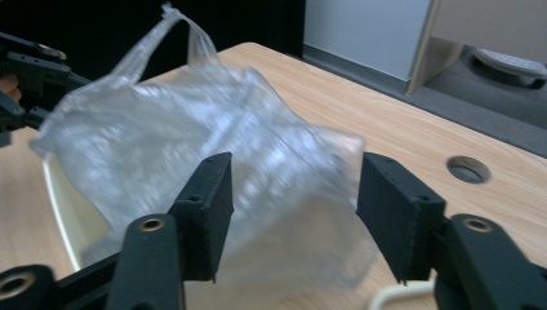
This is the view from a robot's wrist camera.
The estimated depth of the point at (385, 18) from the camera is 142 cm.
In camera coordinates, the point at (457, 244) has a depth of 6 cm.
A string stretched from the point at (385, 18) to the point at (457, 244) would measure 162 cm.
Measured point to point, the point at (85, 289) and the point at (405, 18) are 161 cm apart.
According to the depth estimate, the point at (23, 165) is 41 cm from the camera.
